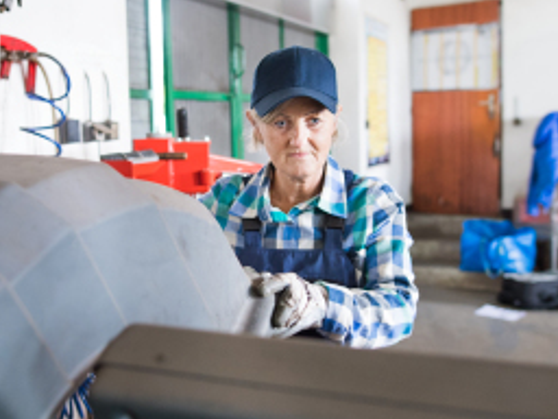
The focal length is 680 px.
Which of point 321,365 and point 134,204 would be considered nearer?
point 321,365

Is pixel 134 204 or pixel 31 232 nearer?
pixel 31 232

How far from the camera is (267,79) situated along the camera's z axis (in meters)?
1.65

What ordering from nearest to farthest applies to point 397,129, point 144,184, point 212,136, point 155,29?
1. point 144,184
2. point 155,29
3. point 212,136
4. point 397,129

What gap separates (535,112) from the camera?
7086 mm

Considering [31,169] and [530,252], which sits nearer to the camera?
[31,169]

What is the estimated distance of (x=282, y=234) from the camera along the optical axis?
5.60 feet

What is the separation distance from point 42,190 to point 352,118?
5.60m

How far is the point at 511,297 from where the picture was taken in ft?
17.7

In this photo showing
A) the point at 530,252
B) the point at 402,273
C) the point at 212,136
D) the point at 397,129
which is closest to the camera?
the point at 402,273

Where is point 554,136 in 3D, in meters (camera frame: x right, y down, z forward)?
(2.24, -0.61, 5.84)

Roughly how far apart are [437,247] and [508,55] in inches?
83.3

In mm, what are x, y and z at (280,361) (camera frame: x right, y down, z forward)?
(-1, 100, 454)

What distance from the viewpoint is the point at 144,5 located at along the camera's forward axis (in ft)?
11.4

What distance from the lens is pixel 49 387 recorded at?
0.50 m

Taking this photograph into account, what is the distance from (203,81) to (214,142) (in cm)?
41

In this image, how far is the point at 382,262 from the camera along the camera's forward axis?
1615 mm

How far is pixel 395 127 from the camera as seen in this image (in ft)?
23.9

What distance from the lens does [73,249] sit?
536mm

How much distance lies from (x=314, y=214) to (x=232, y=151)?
2883mm

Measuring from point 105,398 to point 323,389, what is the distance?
0.50 ft

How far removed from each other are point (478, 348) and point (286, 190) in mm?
2947

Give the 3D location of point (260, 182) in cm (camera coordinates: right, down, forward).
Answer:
(-5, -7, 180)
